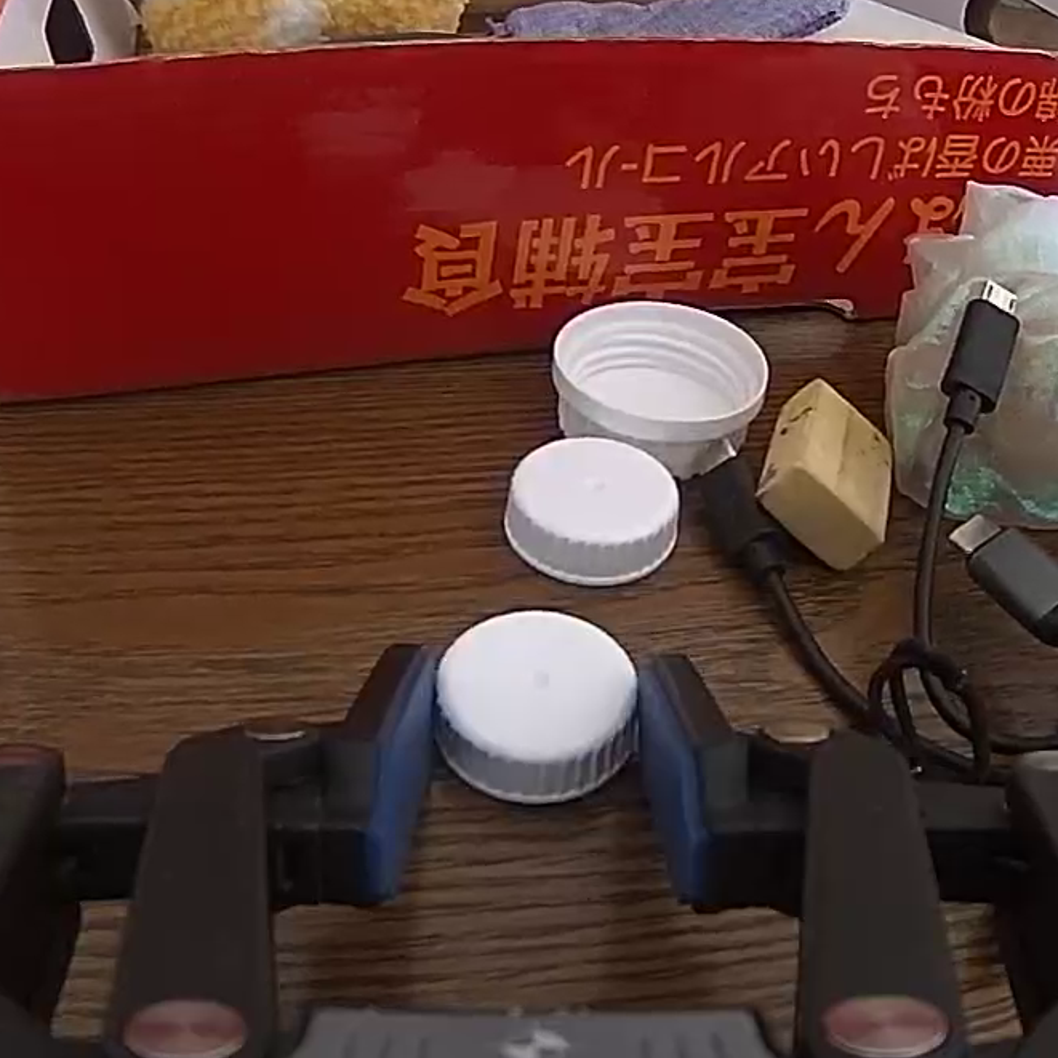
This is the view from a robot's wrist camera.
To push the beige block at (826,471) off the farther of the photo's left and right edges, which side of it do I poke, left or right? right
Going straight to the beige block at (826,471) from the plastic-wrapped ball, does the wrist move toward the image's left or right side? left
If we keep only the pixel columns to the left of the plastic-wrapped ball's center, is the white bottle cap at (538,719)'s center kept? yes
